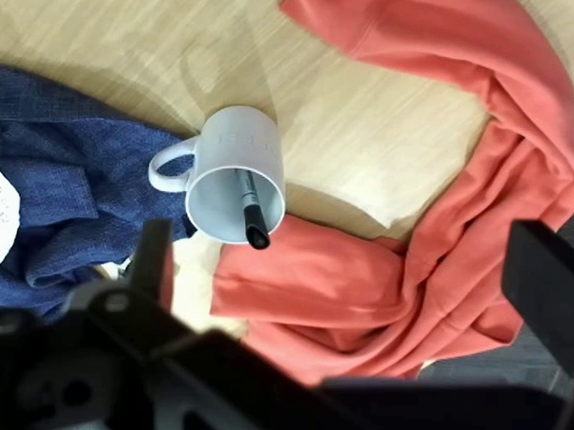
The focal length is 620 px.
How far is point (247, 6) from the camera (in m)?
0.568
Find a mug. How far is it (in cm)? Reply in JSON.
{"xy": [239, 142], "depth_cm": 55.4}
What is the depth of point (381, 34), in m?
0.539
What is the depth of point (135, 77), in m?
0.616
